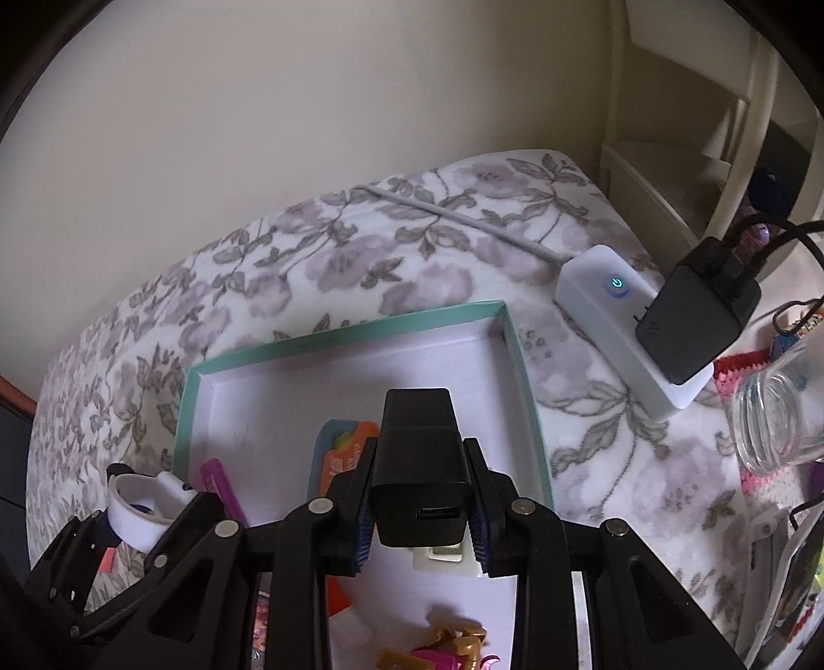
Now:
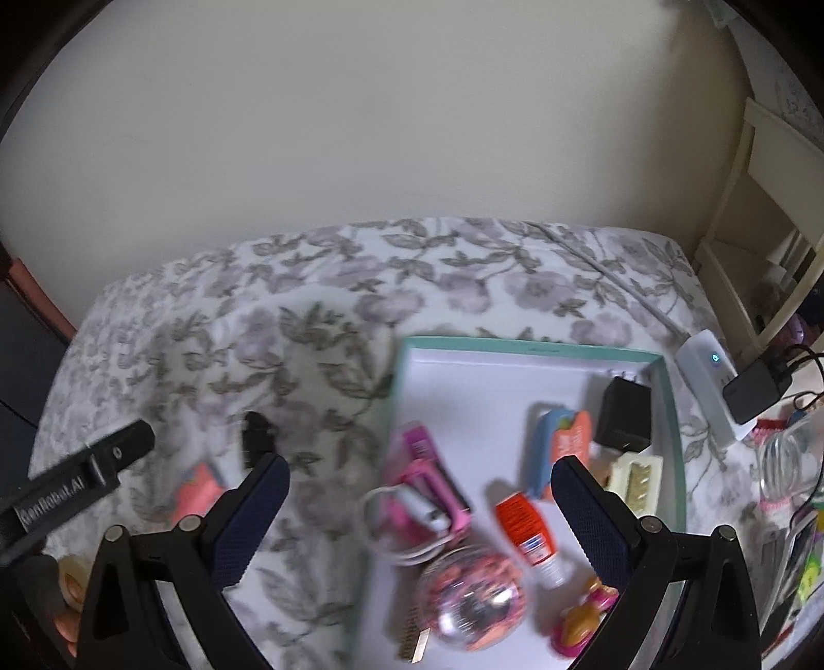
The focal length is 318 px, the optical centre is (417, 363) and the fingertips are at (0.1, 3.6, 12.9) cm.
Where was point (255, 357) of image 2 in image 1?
[124, 410]
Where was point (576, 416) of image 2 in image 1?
[356, 430]
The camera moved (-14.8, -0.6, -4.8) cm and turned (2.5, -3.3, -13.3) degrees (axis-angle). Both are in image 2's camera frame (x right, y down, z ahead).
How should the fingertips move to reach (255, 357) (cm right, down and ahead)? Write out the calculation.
Match in image 1: (124, 410)
Lens distortion: too large to triangulate
Depth ~ 30.4 cm
Right of the camera ~ -17.0 cm
Down from the camera ~ -0.5 cm
From the fingertips = (right, down, depth) - fingertips = (-17.0, -0.5, 30.4) - (0.1, 3.6, 12.9) = (-17.1, -4.1, 17.5) cm
If I closed now, would that point be between the fingertips? no
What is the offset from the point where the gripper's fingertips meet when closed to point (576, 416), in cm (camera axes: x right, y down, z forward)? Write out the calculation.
Match in image 1: (356, 430)
Lens distortion: too large to triangulate
Depth ~ 21.0 cm
Right of the camera ~ 11.6 cm
Down from the camera ~ 3.9 cm
From the fingertips = (right, down, depth) - fingertips = (11.6, 3.9, 21.0) - (0.1, 3.6, 12.9) = (11.5, 0.3, 8.1) cm
If I closed now, would that point be between the fingertips? no
